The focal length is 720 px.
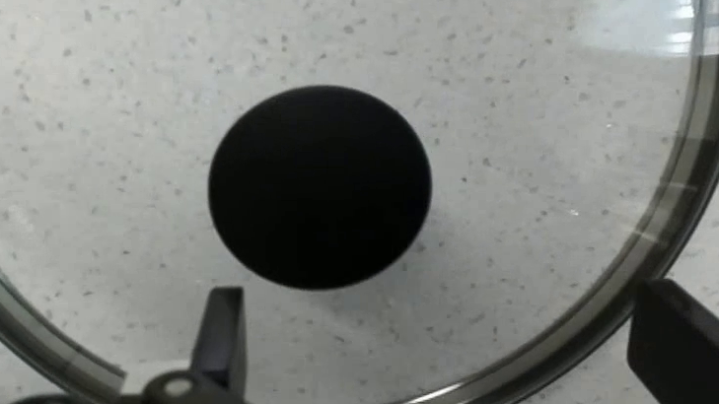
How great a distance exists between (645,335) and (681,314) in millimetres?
16

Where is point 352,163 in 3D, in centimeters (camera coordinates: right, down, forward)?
(-0.2, -1.0, 18.3)

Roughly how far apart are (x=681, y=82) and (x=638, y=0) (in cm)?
3.4

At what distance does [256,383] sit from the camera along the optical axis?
0.291 metres

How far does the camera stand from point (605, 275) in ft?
0.935

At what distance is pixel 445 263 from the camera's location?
0.276 metres

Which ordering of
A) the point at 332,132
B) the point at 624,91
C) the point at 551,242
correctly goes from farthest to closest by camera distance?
the point at 551,242 > the point at 624,91 > the point at 332,132

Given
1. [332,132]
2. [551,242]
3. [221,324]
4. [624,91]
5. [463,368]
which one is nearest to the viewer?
[221,324]

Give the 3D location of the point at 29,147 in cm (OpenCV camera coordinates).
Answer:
(-11.4, -1.9, 24.1)

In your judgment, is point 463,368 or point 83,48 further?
point 463,368

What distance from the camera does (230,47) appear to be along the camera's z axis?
235 millimetres

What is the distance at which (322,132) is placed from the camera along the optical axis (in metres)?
0.179

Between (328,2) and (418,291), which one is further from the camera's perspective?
(418,291)

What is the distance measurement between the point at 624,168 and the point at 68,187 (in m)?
0.199

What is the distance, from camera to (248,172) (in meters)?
0.182

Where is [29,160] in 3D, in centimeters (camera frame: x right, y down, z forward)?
(-11.5, -1.5, 24.3)

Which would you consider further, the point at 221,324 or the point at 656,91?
the point at 656,91

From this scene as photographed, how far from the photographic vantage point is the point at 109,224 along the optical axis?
0.256 m

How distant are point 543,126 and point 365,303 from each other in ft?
0.306

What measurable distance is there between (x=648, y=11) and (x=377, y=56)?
3.48 inches

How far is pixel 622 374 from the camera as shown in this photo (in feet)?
1.014

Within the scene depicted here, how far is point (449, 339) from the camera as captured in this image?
0.955 feet

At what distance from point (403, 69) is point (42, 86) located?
0.394 feet
